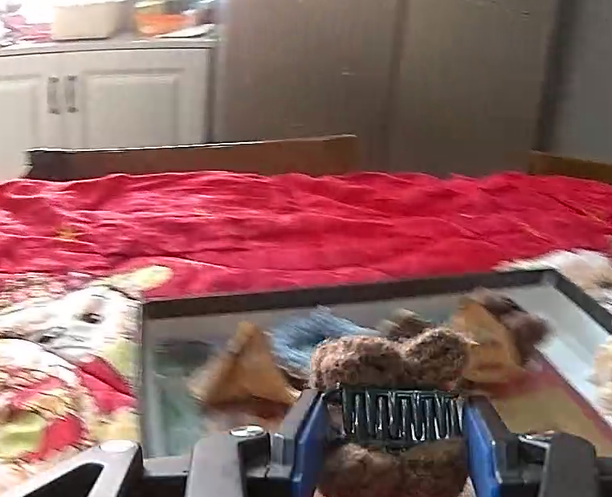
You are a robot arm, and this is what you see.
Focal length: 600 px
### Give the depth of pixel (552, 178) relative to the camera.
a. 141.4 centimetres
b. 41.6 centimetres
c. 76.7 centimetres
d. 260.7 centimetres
c

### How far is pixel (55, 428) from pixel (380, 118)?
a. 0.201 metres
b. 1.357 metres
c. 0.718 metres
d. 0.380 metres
b

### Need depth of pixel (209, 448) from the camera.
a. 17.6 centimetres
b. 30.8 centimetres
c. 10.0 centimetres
c

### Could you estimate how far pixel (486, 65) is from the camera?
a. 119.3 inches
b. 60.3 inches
b

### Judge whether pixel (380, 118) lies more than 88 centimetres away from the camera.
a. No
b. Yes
b

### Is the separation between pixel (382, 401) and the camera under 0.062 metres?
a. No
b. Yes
a

